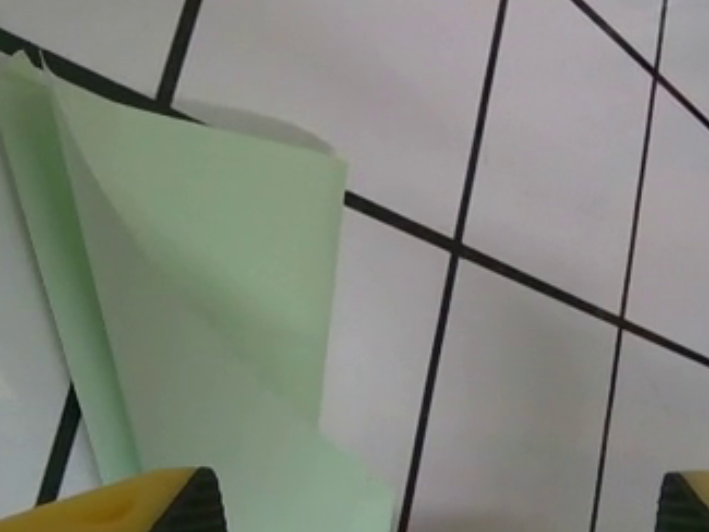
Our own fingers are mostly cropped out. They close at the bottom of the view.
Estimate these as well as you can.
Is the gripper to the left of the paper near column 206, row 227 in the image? no
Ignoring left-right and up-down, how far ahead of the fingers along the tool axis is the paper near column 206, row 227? Close to 9.2 centimetres.
